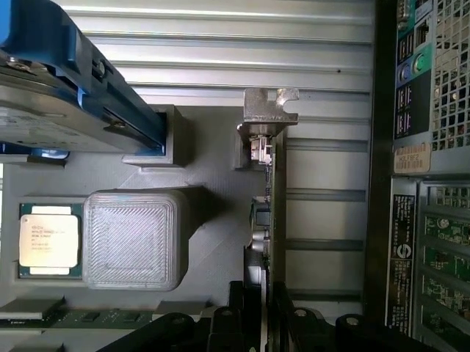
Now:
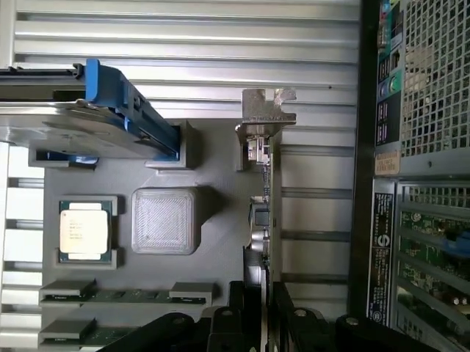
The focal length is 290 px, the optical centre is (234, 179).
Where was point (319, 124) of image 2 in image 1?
[328, 114]
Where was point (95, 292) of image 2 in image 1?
[64, 312]
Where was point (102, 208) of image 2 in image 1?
[72, 213]
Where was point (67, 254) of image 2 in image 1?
[28, 267]
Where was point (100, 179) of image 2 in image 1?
[72, 177]
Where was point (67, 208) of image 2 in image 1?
[29, 212]
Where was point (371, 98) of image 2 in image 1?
[389, 83]
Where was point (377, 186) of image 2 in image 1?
[396, 187]
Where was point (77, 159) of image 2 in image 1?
[43, 153]
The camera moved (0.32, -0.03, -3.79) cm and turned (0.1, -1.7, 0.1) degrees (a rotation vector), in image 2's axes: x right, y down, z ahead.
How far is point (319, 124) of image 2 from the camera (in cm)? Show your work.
Match in image 1: (328, 114)
Lens distortion: small
Corrected for the turn = (328, 114) rotated by (-0.1, 1.7, -0.1) degrees = (337, 114)
Disparity in x = 337 - 319 = 18 px
Pixels from centre = 337 - 234 = 103 px
Depth = (focal length * move right - pixels from centre * move ahead) / disparity = (290 * 0.32 - 103 * (-3.79)) / 18 = (92.8 - (-390.37)) / 18 = 483.17 / 18 = 26.8 cm
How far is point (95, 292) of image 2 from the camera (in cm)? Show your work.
Match in image 1: (64, 312)
Lens distortion: small
Corrected for the turn = (64, 312) rotated by (-0.1, 1.7, -0.1) degrees = (75, 311)
Disparity in x = 75 - 95 = -20 px
Pixels from centre = 75 - 234 = -159 px
Depth = (focal length * move right - pixels from centre * move ahead) / disparity = (290 * 0.32 - (-159) * (-3.79)) / (-20) = (92.8 - 602.61) / (-20) = -509.81 / (-20) = 25.5 cm
